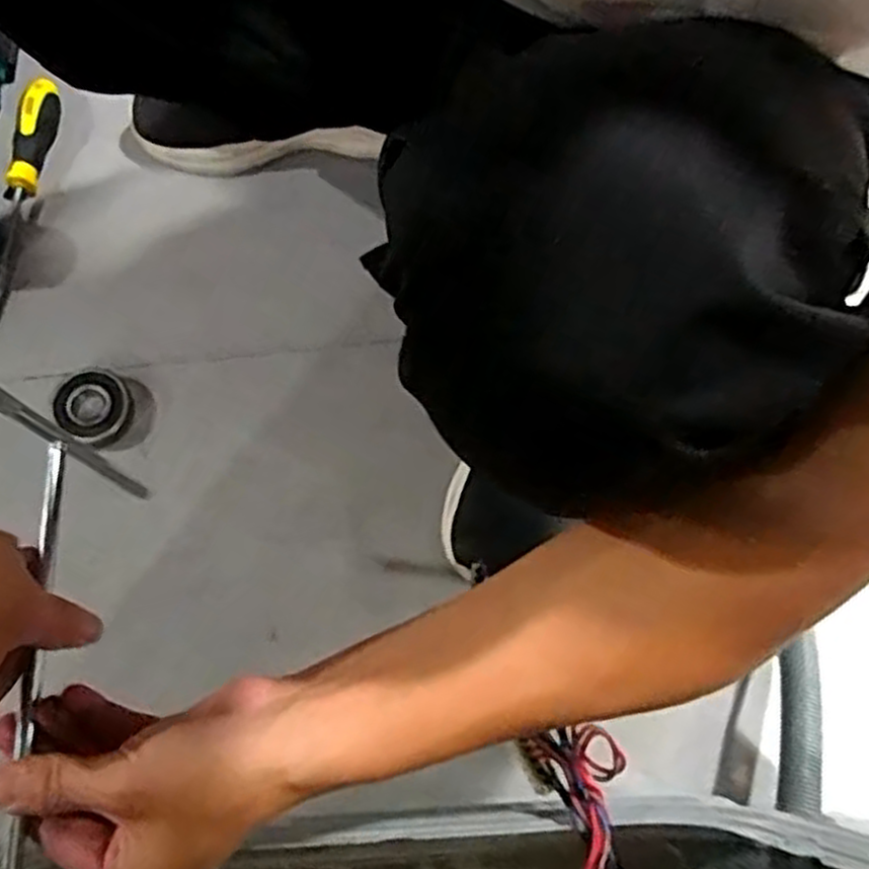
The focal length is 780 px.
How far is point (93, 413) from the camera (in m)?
0.583
